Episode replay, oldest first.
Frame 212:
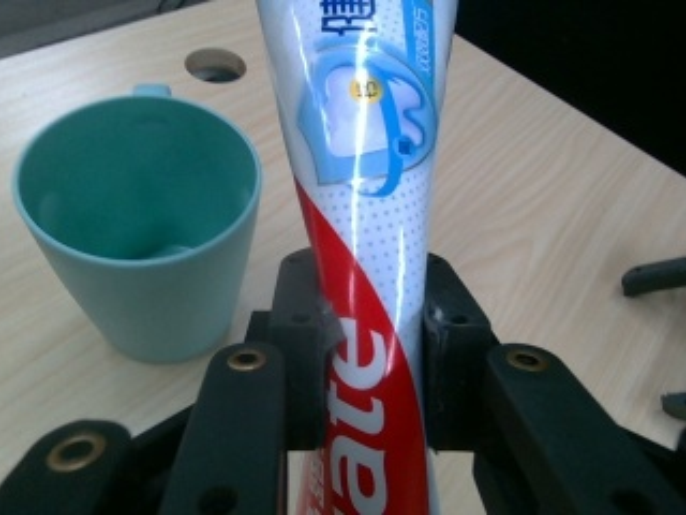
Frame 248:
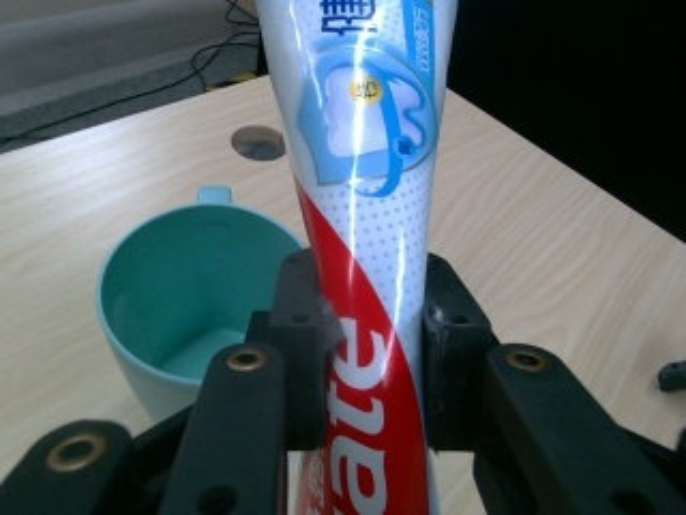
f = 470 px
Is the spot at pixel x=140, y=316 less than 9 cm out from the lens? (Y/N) N.
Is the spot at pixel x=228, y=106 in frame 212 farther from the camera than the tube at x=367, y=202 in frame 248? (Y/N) Y.
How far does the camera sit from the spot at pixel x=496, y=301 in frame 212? About 29.8 cm.
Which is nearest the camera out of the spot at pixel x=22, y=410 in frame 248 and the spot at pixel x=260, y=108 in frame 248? The spot at pixel x=22, y=410 in frame 248.
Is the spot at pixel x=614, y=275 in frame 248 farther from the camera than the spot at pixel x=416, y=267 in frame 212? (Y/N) Y.
